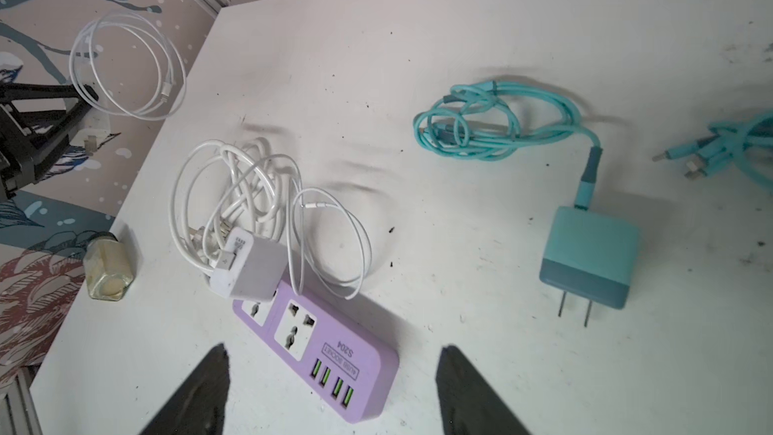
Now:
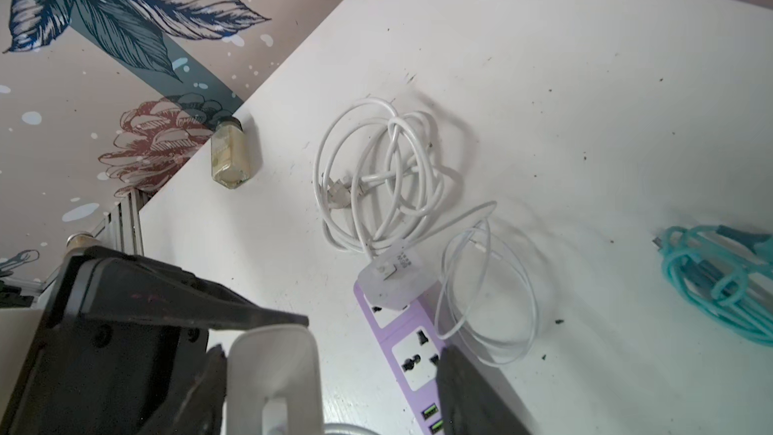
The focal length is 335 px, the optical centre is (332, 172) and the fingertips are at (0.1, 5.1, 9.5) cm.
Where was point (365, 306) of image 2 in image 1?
[245, 316]
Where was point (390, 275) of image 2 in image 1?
[232, 262]
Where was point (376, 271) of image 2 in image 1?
[222, 270]
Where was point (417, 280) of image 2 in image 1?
[260, 255]
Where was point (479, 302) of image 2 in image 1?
[338, 254]
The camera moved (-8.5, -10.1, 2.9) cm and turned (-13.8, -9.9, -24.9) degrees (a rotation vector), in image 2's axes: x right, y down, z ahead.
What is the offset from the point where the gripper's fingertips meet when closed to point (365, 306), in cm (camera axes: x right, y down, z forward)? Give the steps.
Match in image 1: (245, 316)
Lens distortion: small
With the camera's turn undone = (245, 316) rotated by (13.8, 9.9, 24.9) degrees = (276, 194)
Shift in y = 194 - 306 = -112 px
Pixels from centre = 194 - 172 = 22 px
Depth = (focal length · move down - pixels from centre · move ahead) / shift = (335 · (-10.1) - 22 · 2.9) / (-112) = (-3383.5 - 63.8) / (-112) = -3447.3 / (-112) = 30.8 cm
Right of the camera ≈ 3.0 cm
Down from the camera ≈ 11.5 cm
Offset = (right, down, depth) - fingertips = (3.0, 11.5, 30.8) - (0.1, 5.1, 9.5) = (2.9, 6.4, 21.3) cm
Between the fingers? no
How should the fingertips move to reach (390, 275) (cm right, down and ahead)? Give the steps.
Match in image 1: (232, 262)
Lens distortion: small
With the camera's turn undone = (232, 262) rotated by (13.8, 9.9, 24.9) degrees = (283, 145)
Shift in y = 145 - 275 = -130 px
Pixels from centre = 145 - 172 = -27 px
Depth = (focal length · move down - pixels from centre · move ahead) / shift = (335 · (-10.1) - (-27) · 2.9) / (-130) = (-3383.5 - (-78.3)) / (-130) = -3305.2 / (-130) = 25.4 cm
Right of the camera ≈ 4.4 cm
Down from the camera ≈ 7.3 cm
Offset = (right, down, depth) - fingertips = (4.4, 7.3, 25.4) - (0.1, 5.1, 9.5) = (4.3, 2.2, 15.9) cm
Between the fingers? no
